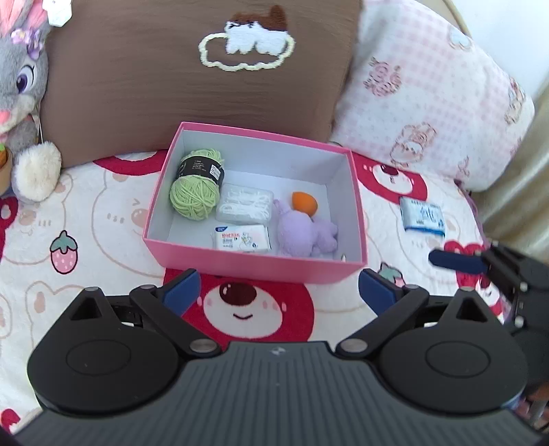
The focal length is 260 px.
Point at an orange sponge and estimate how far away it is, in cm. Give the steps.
Location: (304, 202)
Edge pixels: (292, 197), (317, 208)
Size in the image = √((317 - 292)² + (208 - 197)²) = 27 px
Actual size ≈ 4.7 cm
Distance = focal length × actual size / size in the image = 260 × 4.7 / 27 = 45.3 cm
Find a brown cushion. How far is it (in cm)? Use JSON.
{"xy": [128, 74], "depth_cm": 33.3}
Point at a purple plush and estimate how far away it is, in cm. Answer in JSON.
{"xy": [302, 236], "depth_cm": 39.3}
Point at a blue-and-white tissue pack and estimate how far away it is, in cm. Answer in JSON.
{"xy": [420, 215], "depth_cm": 49.6}
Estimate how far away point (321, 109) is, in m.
0.448
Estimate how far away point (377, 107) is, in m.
0.461
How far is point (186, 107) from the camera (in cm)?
38.8
